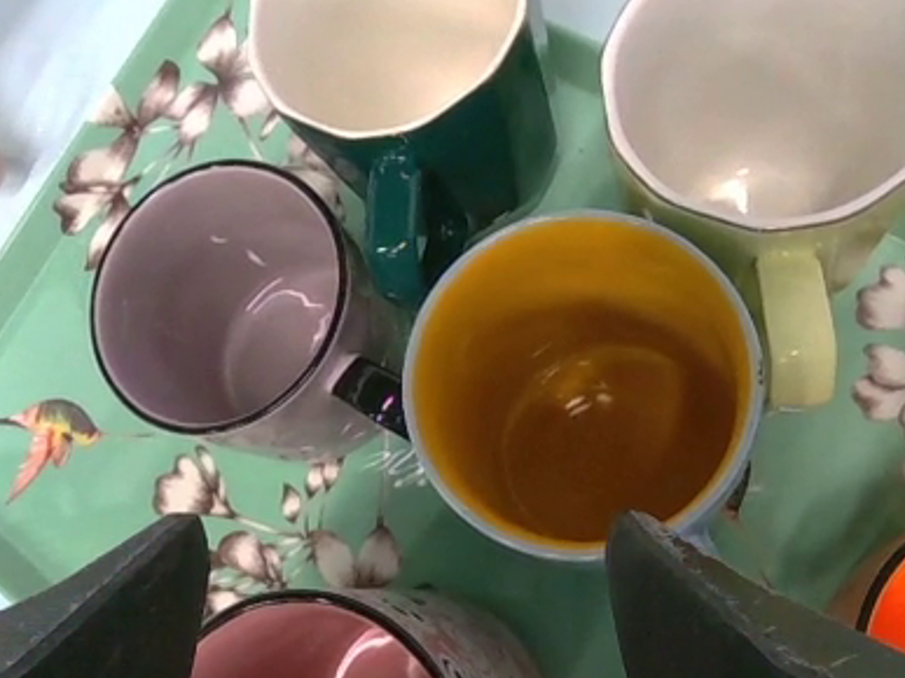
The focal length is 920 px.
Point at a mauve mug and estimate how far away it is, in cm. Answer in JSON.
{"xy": [232, 300], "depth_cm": 35.7}
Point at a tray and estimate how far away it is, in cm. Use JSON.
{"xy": [24, 459], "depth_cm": 39.8}
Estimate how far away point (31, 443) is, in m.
0.398
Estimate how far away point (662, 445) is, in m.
0.314
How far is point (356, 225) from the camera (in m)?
0.370
